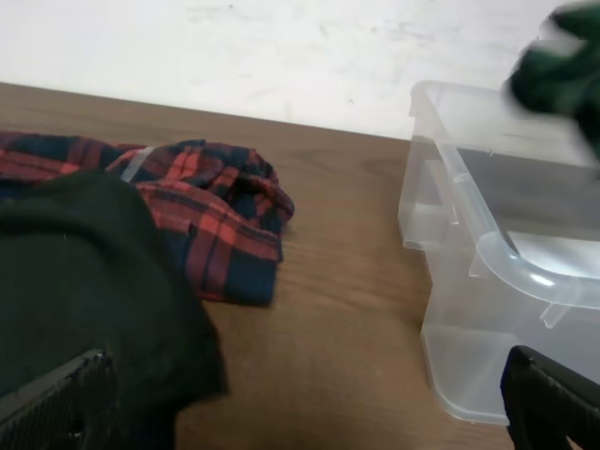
From the camera, how far is the spot at x=599, y=345?
1) 10.1 cm
2) 21.2 cm
2
In this image, is the spot at x=441, y=39 over 94 cm away from the camera?
1) No
2) Yes
1
Does the spot at x=485, y=354 lie farther from the camera than the spot at x=304, y=201?
1) Yes
2) No
2
Along the viewing direction, how far away is the spot at x=351, y=124?
1) 95.6 cm
2) 60.8 cm
2
How far is the spot at x=206, y=361 from where the picture was taken?
1) 24.4 cm
2) 68.4 cm
3) 114.5 cm
4) 40.9 cm
1
